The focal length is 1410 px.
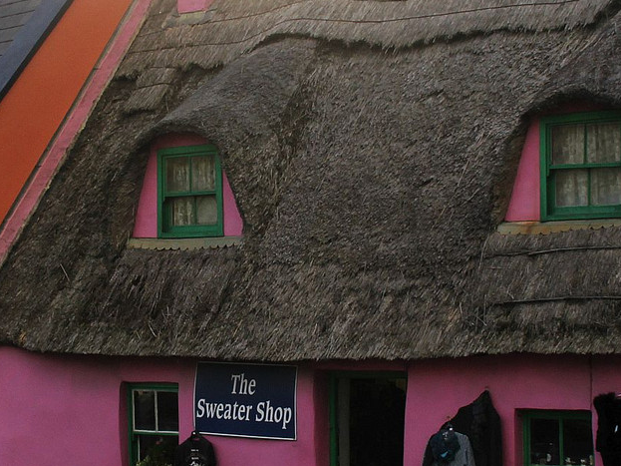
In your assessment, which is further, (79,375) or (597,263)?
(79,375)

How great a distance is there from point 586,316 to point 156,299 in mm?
5356

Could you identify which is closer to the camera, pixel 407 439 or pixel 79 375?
pixel 407 439

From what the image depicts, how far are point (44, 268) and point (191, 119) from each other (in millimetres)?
2735

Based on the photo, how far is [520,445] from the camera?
1315 centimetres

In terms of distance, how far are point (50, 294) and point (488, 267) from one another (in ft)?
19.2

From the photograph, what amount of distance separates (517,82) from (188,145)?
4.18m

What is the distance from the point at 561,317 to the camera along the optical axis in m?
12.5

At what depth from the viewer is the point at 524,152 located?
13691mm

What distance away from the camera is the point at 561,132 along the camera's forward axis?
13540 millimetres

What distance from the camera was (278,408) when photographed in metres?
14.7

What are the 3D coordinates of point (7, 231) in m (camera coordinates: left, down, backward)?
(3.77, -0.02, -17.50)

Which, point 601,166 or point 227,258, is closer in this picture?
point 601,166

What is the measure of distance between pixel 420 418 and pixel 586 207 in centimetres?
259

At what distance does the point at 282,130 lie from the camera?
52.0 feet

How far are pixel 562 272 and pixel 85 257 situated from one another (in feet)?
20.8

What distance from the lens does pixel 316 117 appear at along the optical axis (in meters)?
15.9

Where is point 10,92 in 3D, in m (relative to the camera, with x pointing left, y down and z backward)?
(3.76, -1.76, -17.67)

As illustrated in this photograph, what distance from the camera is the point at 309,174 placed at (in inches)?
608

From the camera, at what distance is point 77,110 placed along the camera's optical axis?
1841 cm

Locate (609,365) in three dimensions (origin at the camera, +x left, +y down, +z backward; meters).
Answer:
(-2.65, 1.17, -12.42)
